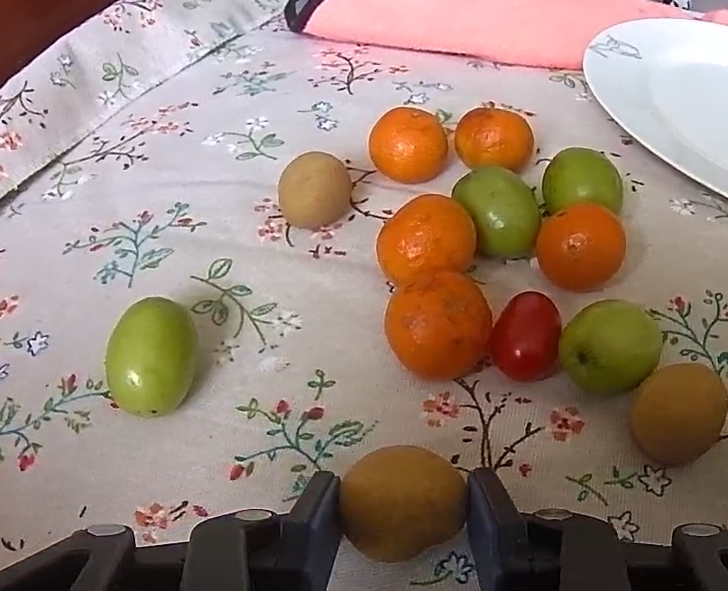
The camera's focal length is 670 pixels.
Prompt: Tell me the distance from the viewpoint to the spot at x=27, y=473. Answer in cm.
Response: I'd estimate 18.1 cm.

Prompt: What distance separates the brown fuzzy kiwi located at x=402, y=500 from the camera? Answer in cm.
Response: Close to 13.6 cm.

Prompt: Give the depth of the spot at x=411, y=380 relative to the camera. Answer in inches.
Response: I'd estimate 7.9 in.

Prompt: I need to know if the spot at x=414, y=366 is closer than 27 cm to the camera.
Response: Yes

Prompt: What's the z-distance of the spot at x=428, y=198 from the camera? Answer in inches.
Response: It's 8.5 in away.

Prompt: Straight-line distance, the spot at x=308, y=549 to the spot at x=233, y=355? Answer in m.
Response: Around 0.111 m, point to point.

